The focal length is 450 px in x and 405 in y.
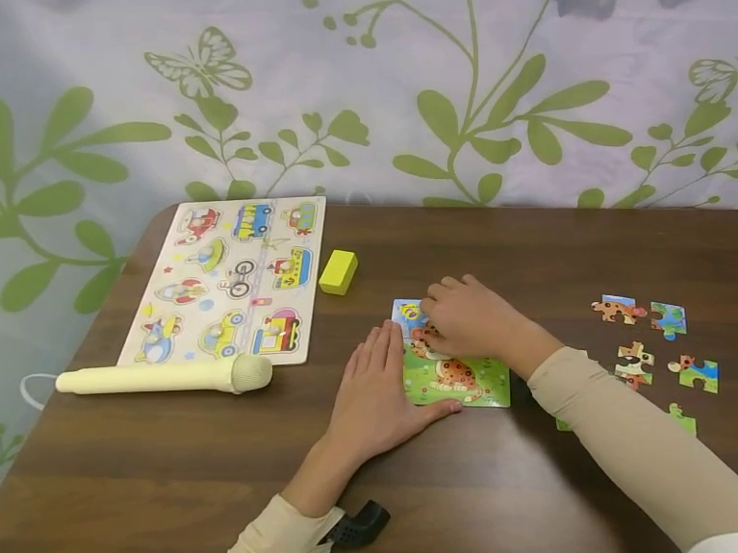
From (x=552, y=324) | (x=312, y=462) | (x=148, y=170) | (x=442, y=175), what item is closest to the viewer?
(x=312, y=462)

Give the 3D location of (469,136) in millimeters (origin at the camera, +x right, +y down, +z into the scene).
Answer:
(127, -198, 557)

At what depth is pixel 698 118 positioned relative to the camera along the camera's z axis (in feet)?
1.576

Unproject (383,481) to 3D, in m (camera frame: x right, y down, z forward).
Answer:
(0.017, 0.232, 0.474)

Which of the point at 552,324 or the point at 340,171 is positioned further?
the point at 340,171

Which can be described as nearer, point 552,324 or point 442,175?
point 552,324

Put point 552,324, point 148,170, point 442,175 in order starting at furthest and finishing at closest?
point 148,170, point 442,175, point 552,324

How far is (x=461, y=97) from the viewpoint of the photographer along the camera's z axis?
507mm

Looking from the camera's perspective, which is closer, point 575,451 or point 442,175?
point 575,451

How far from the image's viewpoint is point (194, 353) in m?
0.610

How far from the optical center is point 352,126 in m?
0.600

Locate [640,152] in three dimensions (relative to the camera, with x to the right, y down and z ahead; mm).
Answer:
(357, -183, 536)

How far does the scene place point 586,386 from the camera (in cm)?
37.8

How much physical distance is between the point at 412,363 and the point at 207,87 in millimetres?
439

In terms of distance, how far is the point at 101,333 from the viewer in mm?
653

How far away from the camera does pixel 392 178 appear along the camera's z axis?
2.186 ft

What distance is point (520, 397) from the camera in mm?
499

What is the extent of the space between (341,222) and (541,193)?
12.08 inches

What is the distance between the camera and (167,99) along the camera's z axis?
617mm

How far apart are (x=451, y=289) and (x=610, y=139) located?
30.3cm

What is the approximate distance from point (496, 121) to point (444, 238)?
0.680ft

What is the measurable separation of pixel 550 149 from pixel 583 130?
5.1 cm

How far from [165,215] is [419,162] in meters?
0.406
